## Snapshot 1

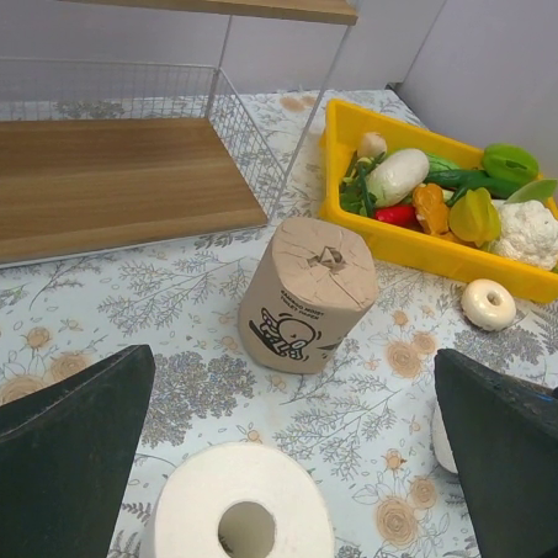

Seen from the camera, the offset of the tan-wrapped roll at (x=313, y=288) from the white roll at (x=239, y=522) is 4.8 cm right, 14.5 cm up and 10.2 cm forward.
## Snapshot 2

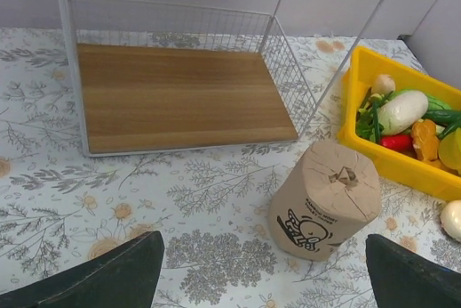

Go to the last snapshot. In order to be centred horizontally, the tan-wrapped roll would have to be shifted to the left.
